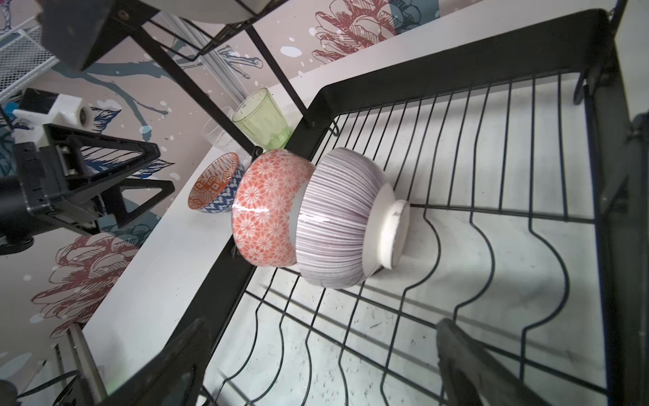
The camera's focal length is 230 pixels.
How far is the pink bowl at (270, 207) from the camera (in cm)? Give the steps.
Actual size ≈ 10.4 cm
Edges: (258, 266), (281, 149)
Size in pixels = √((281 - 258)² + (266 - 149)²) = 119 px
Depth = focal length · actual size / size in pixels = 230 · 10.4 / 119 = 20.1 cm
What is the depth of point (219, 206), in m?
0.376
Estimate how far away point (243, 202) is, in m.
0.189
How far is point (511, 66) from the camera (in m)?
0.220
